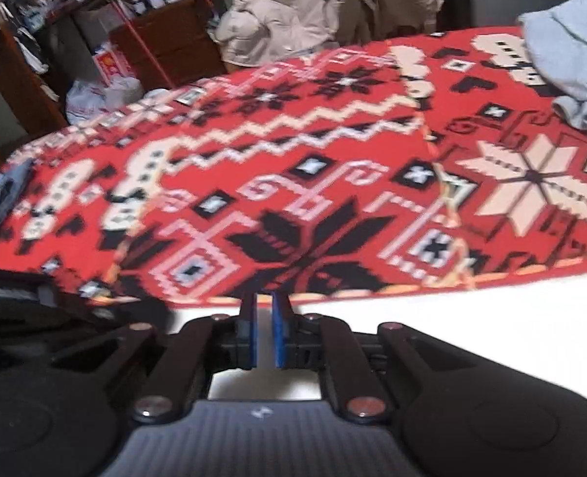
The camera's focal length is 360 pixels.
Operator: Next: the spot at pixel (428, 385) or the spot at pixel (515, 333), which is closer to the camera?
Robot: The spot at pixel (428, 385)
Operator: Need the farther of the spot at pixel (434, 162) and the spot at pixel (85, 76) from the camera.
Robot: The spot at pixel (85, 76)
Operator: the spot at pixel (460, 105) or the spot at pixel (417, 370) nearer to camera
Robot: The spot at pixel (417, 370)
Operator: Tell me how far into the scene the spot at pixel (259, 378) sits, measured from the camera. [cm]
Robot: Roughly 13.9cm
